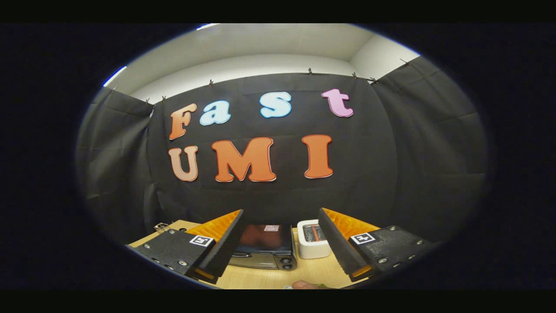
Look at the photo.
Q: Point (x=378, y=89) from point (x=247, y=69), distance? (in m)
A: Approx. 1.263 metres.
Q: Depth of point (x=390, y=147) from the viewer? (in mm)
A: Approx. 734 millimetres.
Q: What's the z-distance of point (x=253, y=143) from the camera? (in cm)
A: Approx. 74.2 centimetres.
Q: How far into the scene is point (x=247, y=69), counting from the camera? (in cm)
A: Approx. 115.6 centimetres.
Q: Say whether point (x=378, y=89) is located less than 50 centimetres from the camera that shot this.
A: No.
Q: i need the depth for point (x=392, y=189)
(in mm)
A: Approx. 734 millimetres.
